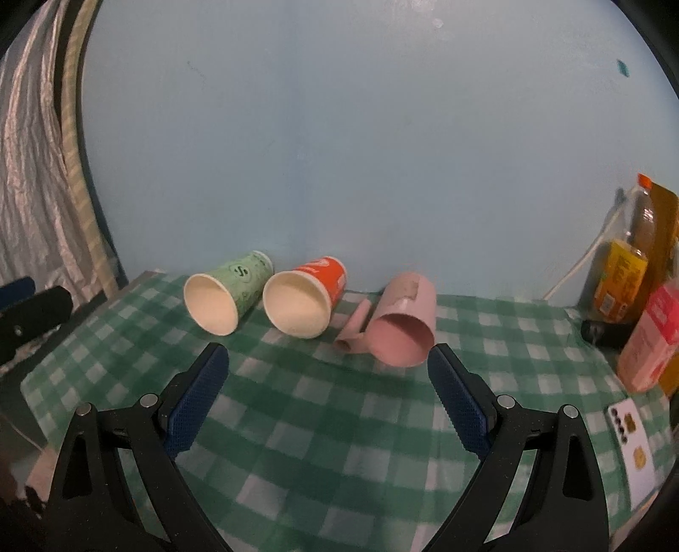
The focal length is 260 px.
Of the two, the plain pale blue wall @ [340, 148] and the spot at pixel [429, 337], the one nearest the camera is the spot at pixel [429, 337].
Of the two, the spot at pixel [199, 213] and the red-orange tapered paper cup @ [304, 303], the one nearest the camera is the red-orange tapered paper cup @ [304, 303].
Of the two, the spot at pixel [161, 352] and the spot at pixel [273, 171], the one nearest the camera is the spot at pixel [161, 352].
Measured from the camera, the pink smooth plastic mug @ [403, 327] is 31 centimetres away.
Along the camera's viewing axis, the spot at pixel [504, 155] is 26 centimetres out.
From where the picture was taken, the spot at pixel [269, 105] is about 29 centimetres away.
Between the red-orange tapered paper cup @ [304, 303] and the spot at pixel [269, 105], the distance is 27 centimetres.
In camera coordinates, the spot at pixel [192, 285] has a depth of 30 centimetres.
